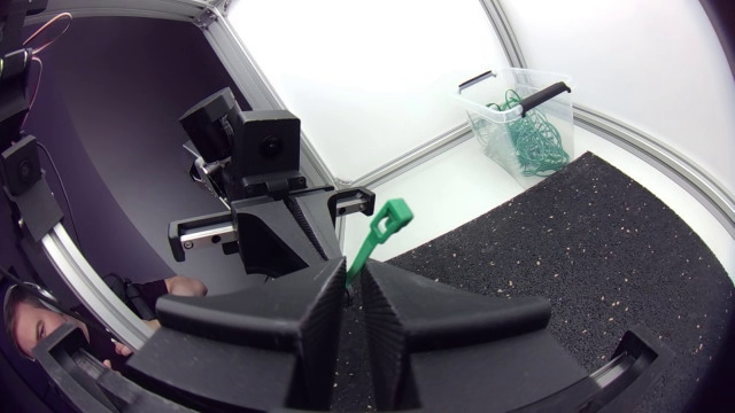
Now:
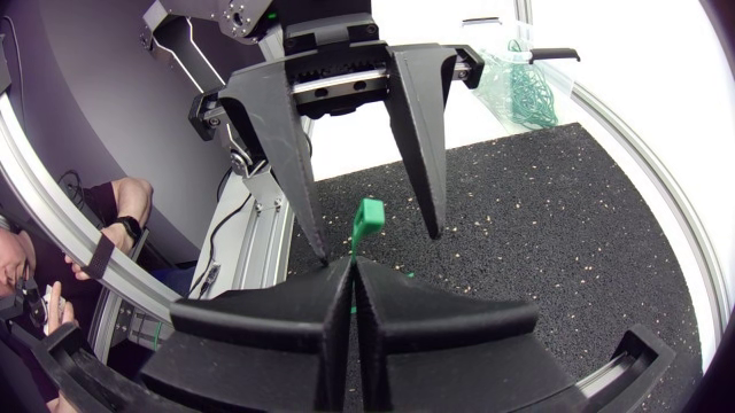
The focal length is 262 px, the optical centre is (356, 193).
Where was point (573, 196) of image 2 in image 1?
[593, 234]
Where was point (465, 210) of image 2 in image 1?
[488, 280]
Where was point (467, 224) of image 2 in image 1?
[491, 293]
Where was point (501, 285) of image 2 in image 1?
hidden
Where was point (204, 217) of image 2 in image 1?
hidden
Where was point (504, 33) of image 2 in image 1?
[500, 86]
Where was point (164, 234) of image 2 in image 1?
hidden
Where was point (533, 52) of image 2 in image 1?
[523, 103]
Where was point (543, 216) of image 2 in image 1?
[564, 265]
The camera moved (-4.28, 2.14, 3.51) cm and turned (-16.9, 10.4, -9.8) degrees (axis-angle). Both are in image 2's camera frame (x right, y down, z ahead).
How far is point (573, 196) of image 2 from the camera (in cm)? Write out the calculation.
Same point in image 1: (593, 234)
Lens distortion: too large to triangulate
Depth ≈ 28.8 cm
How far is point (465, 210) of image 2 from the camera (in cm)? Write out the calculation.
Same point in image 1: (488, 280)
Lens distortion: too large to triangulate
Depth ≈ 34.0 cm
